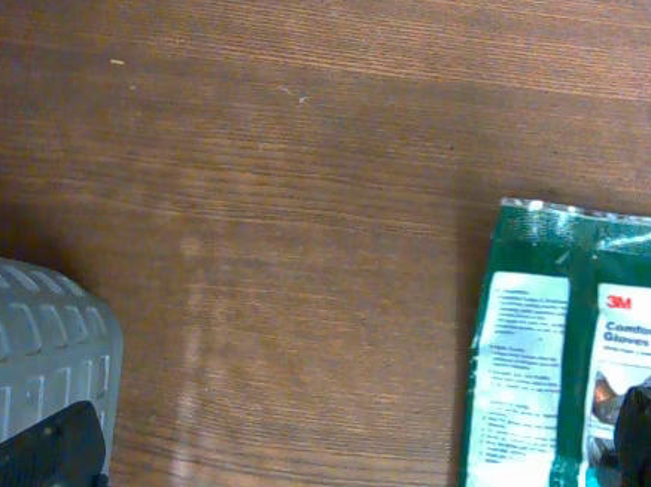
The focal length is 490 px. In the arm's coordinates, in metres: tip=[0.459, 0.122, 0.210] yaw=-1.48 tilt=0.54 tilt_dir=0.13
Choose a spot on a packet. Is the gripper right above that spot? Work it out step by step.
Packet: at (593, 271)
Going straight down, the gripper lands at: (353, 337)
Error right in the picture ≈ 0.148 m
Error up in the picture ≈ 0.043 m
Picture right, in the arm's axes = (cos(yaw), sin(yaw)) = (cos(-1.48), sin(-1.48)) = (0.091, -0.996)
Picture up, in the arm's axes = (-sin(yaw), cos(yaw)) = (0.996, 0.091)
Move = error right × picture right + error up × picture up = 0.148 × (0.091, -0.996) + 0.043 × (0.996, 0.091) = (0.056, -0.143) m
New position = tip + move = (0.459, 0.122) + (0.056, -0.143) = (0.515, -0.021) m
Distance to move = √(0.056² + (-0.143)²) = 0.154 m
Lined up (within 0.02 m)? 0.154 ≥ 0.02, so no
